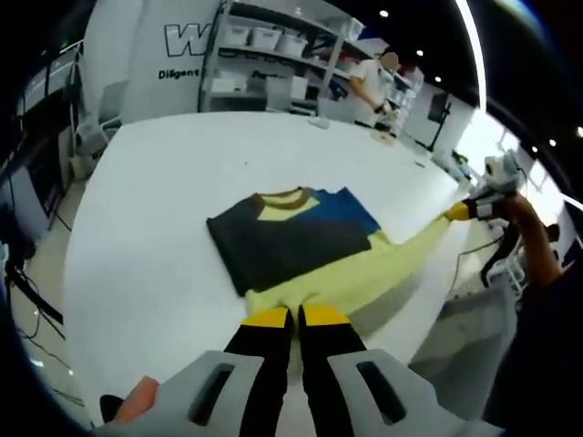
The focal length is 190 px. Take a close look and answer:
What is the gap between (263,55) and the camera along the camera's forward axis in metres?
1.95

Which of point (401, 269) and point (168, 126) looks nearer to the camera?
point (401, 269)

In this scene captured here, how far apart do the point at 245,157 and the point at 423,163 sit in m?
1.42

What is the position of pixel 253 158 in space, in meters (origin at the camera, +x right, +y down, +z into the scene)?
(-0.123, -0.173, 0.542)

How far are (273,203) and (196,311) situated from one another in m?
0.26

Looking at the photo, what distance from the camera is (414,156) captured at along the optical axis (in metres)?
1.35

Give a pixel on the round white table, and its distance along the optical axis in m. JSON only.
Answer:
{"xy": [164, 182], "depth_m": 0.372}

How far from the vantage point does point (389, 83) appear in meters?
1.29

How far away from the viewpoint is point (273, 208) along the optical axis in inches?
15.38

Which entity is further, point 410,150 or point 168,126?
point 410,150

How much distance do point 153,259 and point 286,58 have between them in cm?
276.5

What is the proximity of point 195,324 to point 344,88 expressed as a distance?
384.3cm

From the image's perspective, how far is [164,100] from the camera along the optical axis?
1.65 meters

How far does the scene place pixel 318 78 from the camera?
2.63 metres

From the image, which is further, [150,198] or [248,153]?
[248,153]

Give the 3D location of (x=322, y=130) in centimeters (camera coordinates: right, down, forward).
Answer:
(14.5, -47.8, 98.0)

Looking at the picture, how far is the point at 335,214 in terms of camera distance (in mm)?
434

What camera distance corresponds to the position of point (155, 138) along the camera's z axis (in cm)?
51.4
